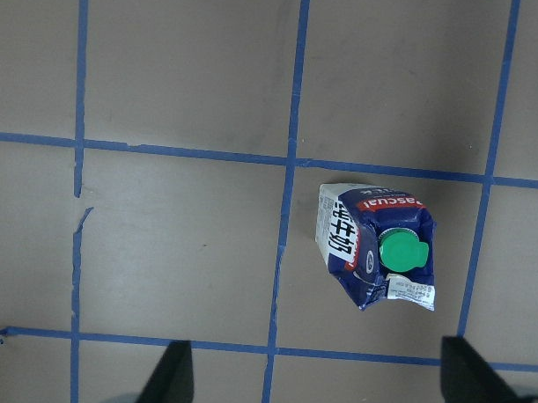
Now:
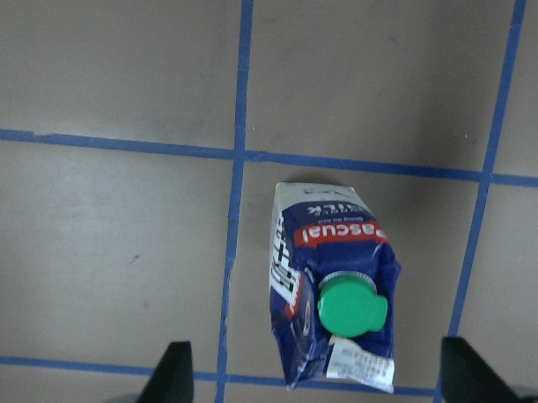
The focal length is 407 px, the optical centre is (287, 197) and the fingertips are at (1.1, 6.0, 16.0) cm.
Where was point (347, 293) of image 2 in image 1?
[400, 240]
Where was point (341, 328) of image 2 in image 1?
[395, 266]
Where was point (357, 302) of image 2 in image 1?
[407, 246]
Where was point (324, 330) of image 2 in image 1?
[384, 267]
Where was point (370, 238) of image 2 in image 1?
[413, 205]
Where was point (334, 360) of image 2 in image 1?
[391, 288]
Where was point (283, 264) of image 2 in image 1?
[341, 234]
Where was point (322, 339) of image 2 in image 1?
[381, 275]
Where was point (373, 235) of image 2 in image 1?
[415, 203]
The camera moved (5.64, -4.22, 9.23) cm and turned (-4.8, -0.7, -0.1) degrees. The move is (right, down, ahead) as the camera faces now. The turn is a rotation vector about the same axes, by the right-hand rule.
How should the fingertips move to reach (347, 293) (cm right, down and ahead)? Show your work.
Same point in image 1: (400, 240)
Lens distortion: small
Corrected for the turn = (400, 240) rotated by (4.8, 0.7, 0.1) degrees = (405, 206)
Disparity in y = 206 - 293 = -87 px
Pixels from centre = 206 - 197 = 9 px
Depth = (focal length * move down - pixels from centre * move ahead) / disparity = (407 * (-4.22) - 9 * 9.23) / (-87) = (-1717.54 - 83.07) / (-87) = -1800.61 / (-87) = 20.7 cm
Right of the camera = (x - centre x) * depth / focal length = (347 - 287) * 20.7 / 407 = 3.1 cm
Down from the camera = (y - centre y) * depth / focal length = (293 - 197) * 20.7 / 407 = 4.9 cm
From the fingertips = (right, down, depth) - fingertips = (3.1, 4.9, 20.7) - (1.1, 6.0, 16.0) = (2.0, -1.1, 4.7) cm
Between the fingers? no
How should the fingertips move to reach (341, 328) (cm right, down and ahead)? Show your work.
Same point in image 1: (395, 266)
Lens distortion: small
Corrected for the turn = (395, 266) rotated by (4.8, 0.7, 0.1) degrees = (399, 232)
Disparity in y = 232 - 328 = -96 px
Pixels from centre = 232 - 197 = 35 px
Depth = (focal length * move down - pixels from centre * move ahead) / disparity = (407 * (-4.22) - 35 * 9.23) / (-96) = (-1717.54 - 323.05) / (-96) = -2040.59 / (-96) = 21.3 cm
Right of the camera = (x - centre x) * depth / focal length = (341 - 287) * 21.3 / 407 = 2.8 cm
Down from the camera = (y - centre y) * depth / focal length = (328 - 197) * 21.3 / 407 = 6.9 cm
From the fingertips = (right, down, depth) - fingertips = (2.8, 6.9, 21.3) - (1.1, 6.0, 16.0) = (1.7, 0.9, 5.3) cm
Between the fingers? no
